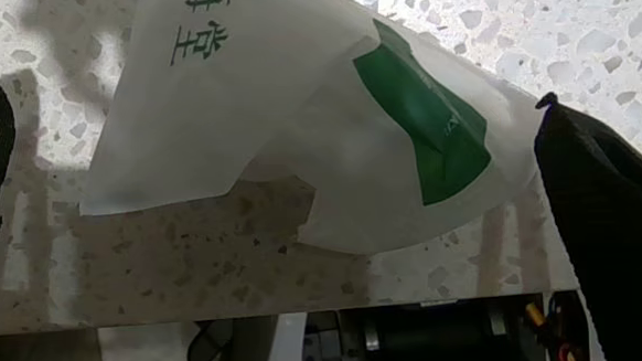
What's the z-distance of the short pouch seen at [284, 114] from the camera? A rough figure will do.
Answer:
From the viewpoint of this photo, the short pouch seen at [284, 114] is 109 mm away.
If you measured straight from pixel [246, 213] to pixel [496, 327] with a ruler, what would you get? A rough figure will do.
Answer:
A straight line from pixel [246, 213] to pixel [496, 327] would be 827 mm long.
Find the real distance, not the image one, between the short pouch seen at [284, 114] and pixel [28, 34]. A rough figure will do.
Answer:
The Euclidean distance from the short pouch seen at [284, 114] to pixel [28, 34] measures 66 mm.
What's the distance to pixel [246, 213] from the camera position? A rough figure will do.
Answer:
Pixel [246, 213] lies at roughly 155 mm from the camera.
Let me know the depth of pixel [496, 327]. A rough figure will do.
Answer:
Pixel [496, 327] appears at a camera distance of 931 mm.
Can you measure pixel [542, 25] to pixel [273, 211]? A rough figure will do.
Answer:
Measured in 3D, the distance from pixel [542, 25] to pixel [273, 211] is 66 mm.
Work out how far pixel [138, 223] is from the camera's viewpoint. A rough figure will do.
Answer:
Pixel [138, 223] lies at roughly 154 mm from the camera.
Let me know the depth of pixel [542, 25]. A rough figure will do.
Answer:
From the viewpoint of this photo, pixel [542, 25] is 149 mm away.
